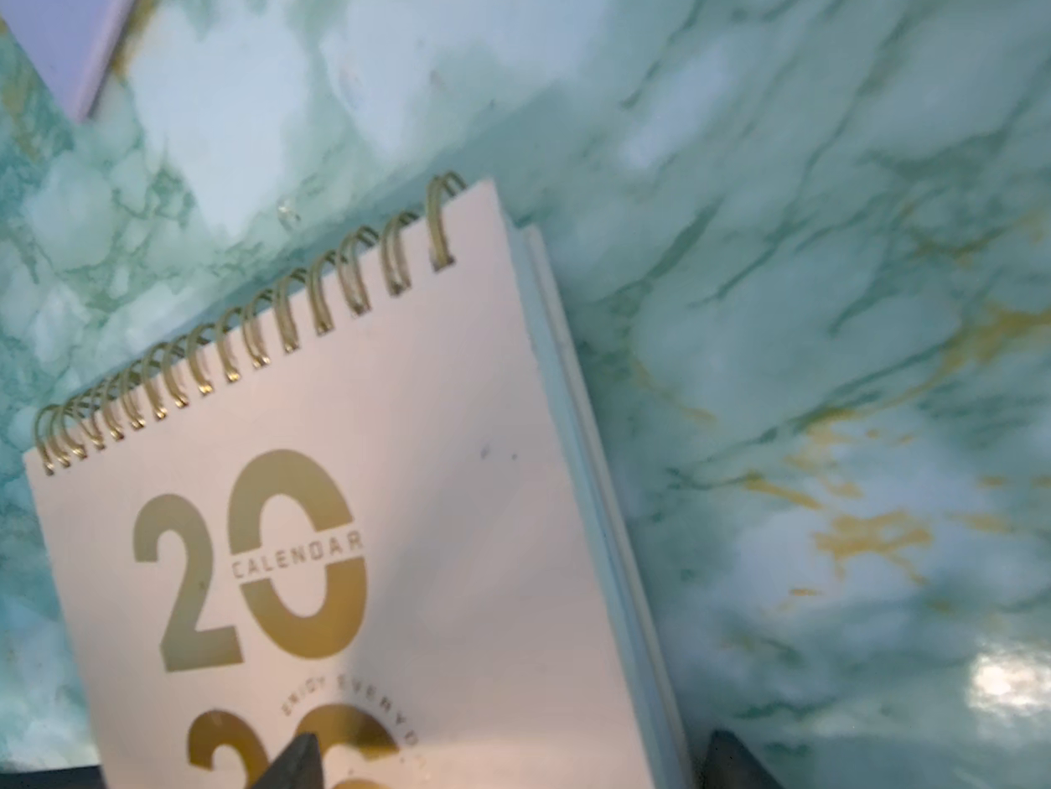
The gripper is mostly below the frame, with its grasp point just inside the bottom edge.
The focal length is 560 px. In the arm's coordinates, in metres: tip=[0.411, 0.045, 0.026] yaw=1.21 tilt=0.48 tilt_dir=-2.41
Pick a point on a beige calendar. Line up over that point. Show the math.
Beige calendar: pixel (340, 554)
Going straight down, the gripper lands at: (507, 752)
Gap right in the image ≈ -0.035 m
Gap up in the image ≈ 0.027 m
Image right, in the arm's axes = (cos(yaw), sin(yaw)) = (cos(1.21), sin(1.21)) = (0.353, 0.936)
Image up, in the arm's axes = (-sin(yaw), cos(yaw)) = (-0.936, 0.353)
Move = gap right × image right + gap up × image up = -0.035 × (0.353, 0.936) + 0.027 × (-0.936, 0.353) = (-0.038, -0.023) m
New position = tip + move = (0.411, 0.045) + (-0.038, -0.023) = (0.373, 0.022) m
Distance to move = √((-0.038)² + (-0.023)²) = 0.044 m
Already lined up (within 0.02 m)? 0.044 ≥ 0.02, so no
